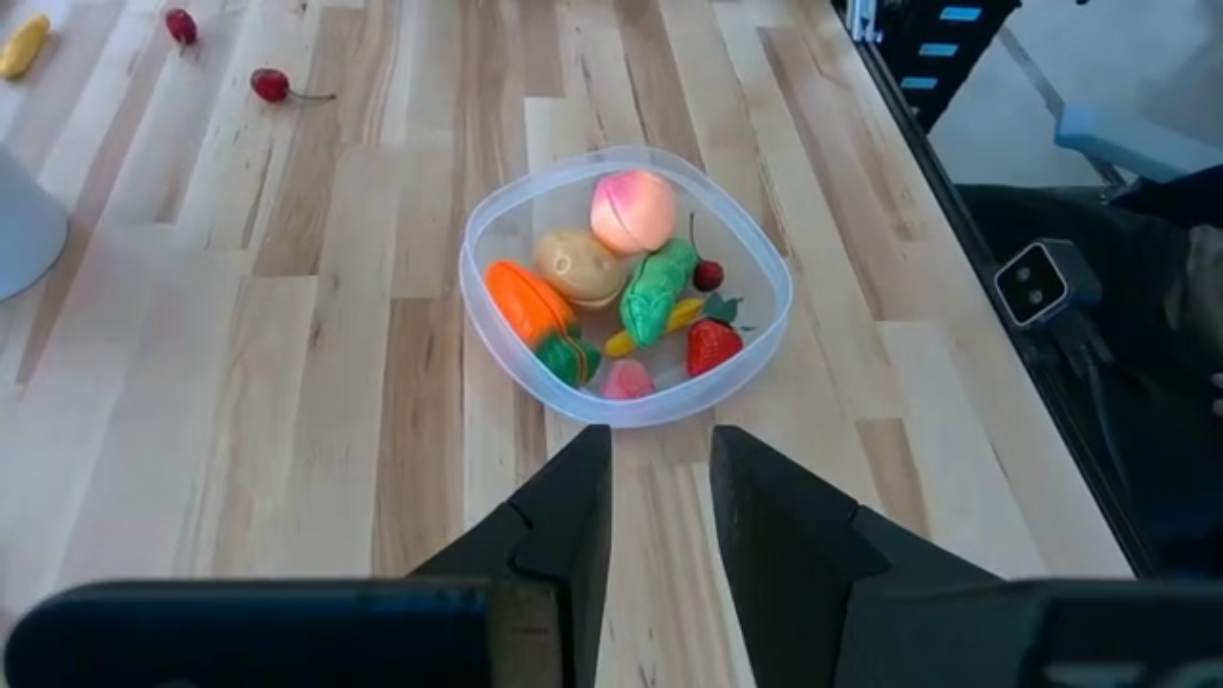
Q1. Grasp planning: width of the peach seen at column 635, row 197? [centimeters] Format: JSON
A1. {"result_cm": 4.6}

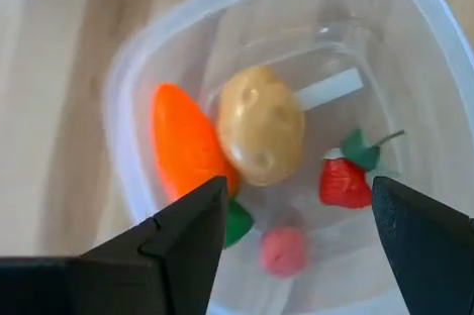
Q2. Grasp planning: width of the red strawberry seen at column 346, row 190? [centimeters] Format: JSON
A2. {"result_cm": 2.3}

